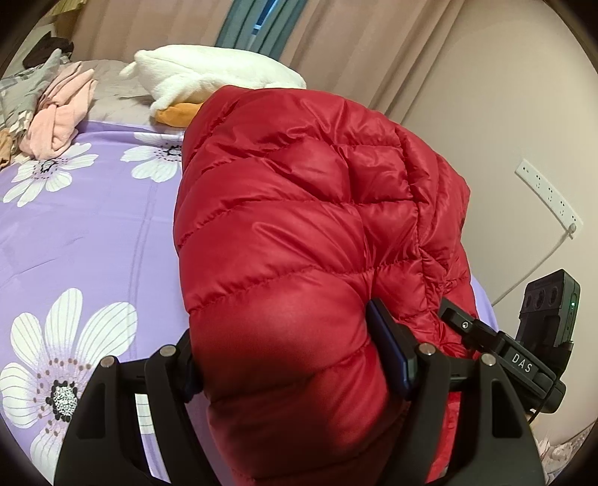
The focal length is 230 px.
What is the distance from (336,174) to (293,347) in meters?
0.080

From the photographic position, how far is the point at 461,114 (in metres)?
0.875

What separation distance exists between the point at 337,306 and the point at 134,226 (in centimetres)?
31.2

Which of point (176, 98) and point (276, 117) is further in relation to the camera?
point (176, 98)

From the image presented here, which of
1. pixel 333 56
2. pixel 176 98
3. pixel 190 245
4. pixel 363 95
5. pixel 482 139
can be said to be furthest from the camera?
pixel 363 95

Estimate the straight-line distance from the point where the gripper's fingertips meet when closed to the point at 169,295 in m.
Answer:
0.181

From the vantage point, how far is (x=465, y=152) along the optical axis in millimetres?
884

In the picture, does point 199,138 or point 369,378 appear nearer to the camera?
point 369,378

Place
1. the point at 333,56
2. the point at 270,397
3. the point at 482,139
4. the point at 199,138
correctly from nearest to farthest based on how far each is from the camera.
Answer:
1. the point at 270,397
2. the point at 199,138
3. the point at 482,139
4. the point at 333,56

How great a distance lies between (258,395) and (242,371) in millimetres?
12

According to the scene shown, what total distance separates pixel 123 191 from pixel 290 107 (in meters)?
0.346

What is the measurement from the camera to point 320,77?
1024mm

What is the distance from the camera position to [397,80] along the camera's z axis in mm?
1060

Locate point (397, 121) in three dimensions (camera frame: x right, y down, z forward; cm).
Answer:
(65.0, -81.1, 126.8)

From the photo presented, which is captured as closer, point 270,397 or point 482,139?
point 270,397

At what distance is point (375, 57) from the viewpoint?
0.939 metres

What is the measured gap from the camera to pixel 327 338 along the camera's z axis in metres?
0.077

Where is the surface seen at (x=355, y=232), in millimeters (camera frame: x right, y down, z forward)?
(26, -5, 105)

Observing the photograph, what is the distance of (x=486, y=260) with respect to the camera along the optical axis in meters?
0.765

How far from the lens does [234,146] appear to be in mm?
106

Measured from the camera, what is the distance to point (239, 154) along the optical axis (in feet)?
0.348

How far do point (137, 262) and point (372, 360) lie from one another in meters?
0.279

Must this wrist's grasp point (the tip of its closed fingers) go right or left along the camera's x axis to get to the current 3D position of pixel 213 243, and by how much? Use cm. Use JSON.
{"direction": "left", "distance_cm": 3.4}

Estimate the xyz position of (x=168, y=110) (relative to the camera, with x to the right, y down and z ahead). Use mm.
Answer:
(-272, -278, 360)

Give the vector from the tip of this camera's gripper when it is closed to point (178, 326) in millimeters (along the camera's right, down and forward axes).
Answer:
(-129, 54, 79)

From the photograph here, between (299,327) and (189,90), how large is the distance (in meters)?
0.526

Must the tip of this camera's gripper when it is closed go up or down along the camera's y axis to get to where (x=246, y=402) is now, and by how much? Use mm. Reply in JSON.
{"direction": "down", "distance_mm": 26}
